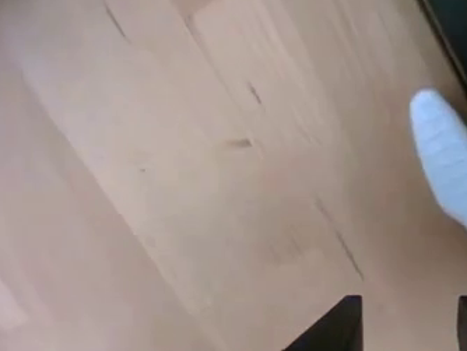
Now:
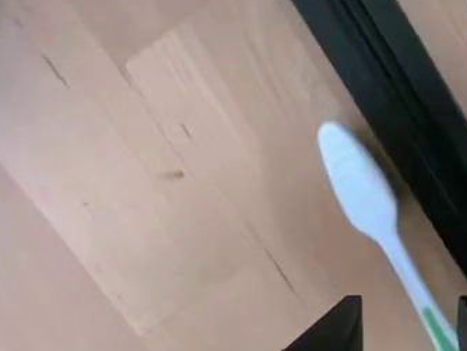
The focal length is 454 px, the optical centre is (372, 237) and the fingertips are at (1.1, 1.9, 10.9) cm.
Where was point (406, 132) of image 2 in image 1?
out of view
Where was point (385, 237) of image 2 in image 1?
out of view
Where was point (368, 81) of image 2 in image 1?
out of view
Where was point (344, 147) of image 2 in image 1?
[441, 120]
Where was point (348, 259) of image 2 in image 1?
[430, 244]
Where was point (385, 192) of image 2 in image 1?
out of view
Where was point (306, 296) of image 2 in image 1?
[373, 282]
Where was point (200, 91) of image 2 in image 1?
[274, 50]
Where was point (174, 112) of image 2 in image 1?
[243, 73]
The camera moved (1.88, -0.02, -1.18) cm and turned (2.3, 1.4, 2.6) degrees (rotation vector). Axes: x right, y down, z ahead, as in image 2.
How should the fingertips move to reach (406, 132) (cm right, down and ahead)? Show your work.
Match in image 1: out of view, so can't triangulate
Depth by eye ≈ 11.5 cm
Right of the camera = (x - centre x) * depth / focal length = (406 - 372) * 11.5 / 454 = 0.9 cm
Down from the camera = (y - centre y) * depth / focal length = (132 - 237) * 11.5 / 454 = -2.7 cm
Offset = (right, down, depth) - fingertips = (0.9, -2.7, 11.5) - (1.1, 1.9, 10.9) = (-0.2, -4.6, 0.6) cm
Between the fingers? no
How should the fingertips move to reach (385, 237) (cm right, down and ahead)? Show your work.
Match in image 1: out of view, so can't triangulate
Depth by eye ≈ 12.4 cm
Right of the camera = (x - centre x) * depth / focal length = (385 - 372) * 12.4 / 454 = 0.4 cm
Down from the camera = (y - centre y) * depth / focal length = (237 - 237) * 12.4 / 454 = 0.0 cm
Offset = (right, down, depth) - fingertips = (0.4, 0.0, 12.4) - (1.1, 1.9, 10.9) = (-0.7, -1.9, 1.5) cm
Between the fingers? no
